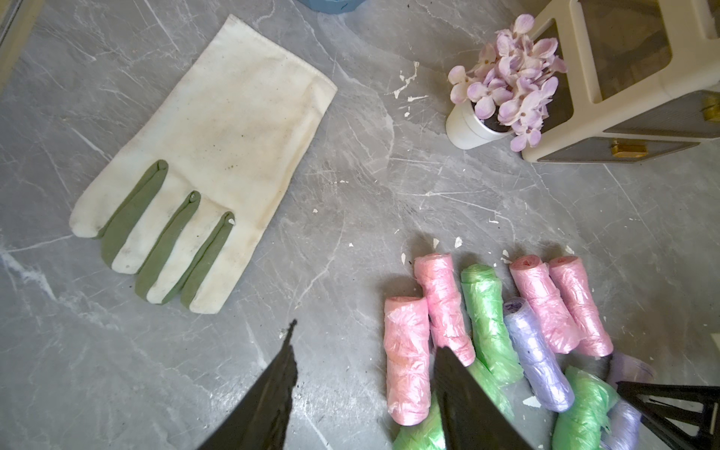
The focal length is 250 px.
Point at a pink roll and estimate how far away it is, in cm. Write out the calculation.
Location: (433, 270)
Endpoints: (429, 315), (460, 307)
Span in the image = √((460 − 429)² + (315 − 307)²) = 32 px
Real span ≈ 3.1 cm
Depth = focal length × real span / span in the image = 250 × 3.1 / 32 = 24.2 cm
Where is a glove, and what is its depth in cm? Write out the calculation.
Location: (178, 207)
Endpoints: (137, 273), (282, 48)
Span in the image = √((282 − 137)² + (273 − 48)²) = 268 px
Real span ≈ 24.5 cm
Depth = focal length × real span / span in the image = 250 × 24.5 / 268 = 22.9 cm
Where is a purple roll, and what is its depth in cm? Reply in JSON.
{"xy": [543, 374], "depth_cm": 26.4}
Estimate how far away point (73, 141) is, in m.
0.220
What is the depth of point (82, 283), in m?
0.207
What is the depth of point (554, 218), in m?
0.334
